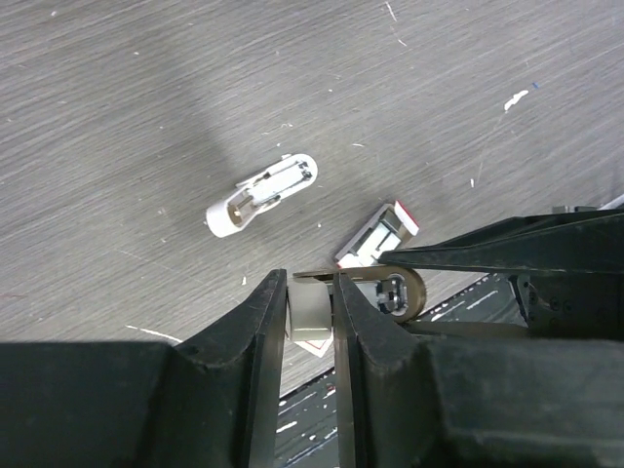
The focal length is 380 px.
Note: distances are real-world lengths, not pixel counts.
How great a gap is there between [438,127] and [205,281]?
24.6cm

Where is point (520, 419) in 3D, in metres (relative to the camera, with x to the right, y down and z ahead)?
(0.017, 0.015, 0.030)

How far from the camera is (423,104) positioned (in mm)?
340

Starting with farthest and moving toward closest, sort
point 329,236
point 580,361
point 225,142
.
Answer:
1. point 329,236
2. point 225,142
3. point 580,361

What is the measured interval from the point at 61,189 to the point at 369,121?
0.801 feet

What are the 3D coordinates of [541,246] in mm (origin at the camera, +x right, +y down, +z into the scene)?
(83, 4, 137)

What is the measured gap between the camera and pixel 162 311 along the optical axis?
1.001 feet

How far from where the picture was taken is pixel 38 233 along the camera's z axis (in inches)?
10.70

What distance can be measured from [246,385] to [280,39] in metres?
0.298

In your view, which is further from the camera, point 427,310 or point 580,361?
point 427,310

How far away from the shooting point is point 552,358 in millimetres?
34

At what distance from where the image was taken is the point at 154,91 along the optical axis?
0.913 ft

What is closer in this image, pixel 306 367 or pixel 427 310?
pixel 306 367

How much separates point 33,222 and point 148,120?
0.109 meters

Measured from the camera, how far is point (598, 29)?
38.1 cm

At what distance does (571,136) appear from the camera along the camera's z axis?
1.290ft

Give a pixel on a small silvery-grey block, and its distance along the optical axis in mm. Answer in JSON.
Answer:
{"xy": [312, 309], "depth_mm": 132}

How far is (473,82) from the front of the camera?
35.1cm
